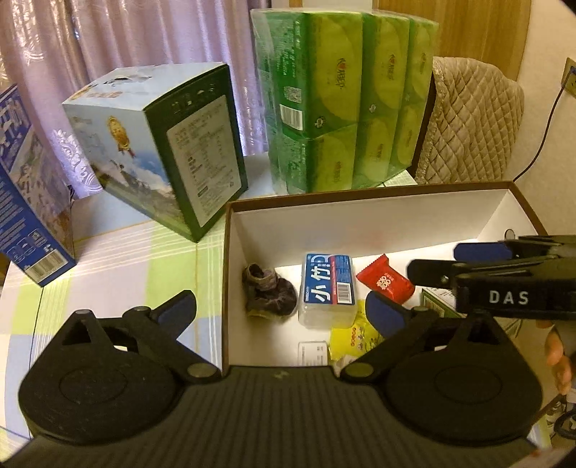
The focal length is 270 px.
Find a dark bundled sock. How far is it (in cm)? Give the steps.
Pixel: (268, 292)
Edge pixels: (267, 318), (271, 269)
Span in the image = √((271 - 267)² + (318 - 269)²) = 49 px
Actual span ≈ 5.2 cm
Distance from the camera = focal length × actual span / span in the image = 270 × 5.2 / 49 = 28.7 cm
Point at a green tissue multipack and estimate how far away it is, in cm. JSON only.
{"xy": [342, 101], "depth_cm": 26.1}
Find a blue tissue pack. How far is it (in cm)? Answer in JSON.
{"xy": [328, 288], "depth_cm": 25.2}
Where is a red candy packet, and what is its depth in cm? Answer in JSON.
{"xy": [383, 283], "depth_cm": 28.1}
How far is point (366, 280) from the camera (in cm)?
29.8
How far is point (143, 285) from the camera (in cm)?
31.6
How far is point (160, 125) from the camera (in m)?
0.226
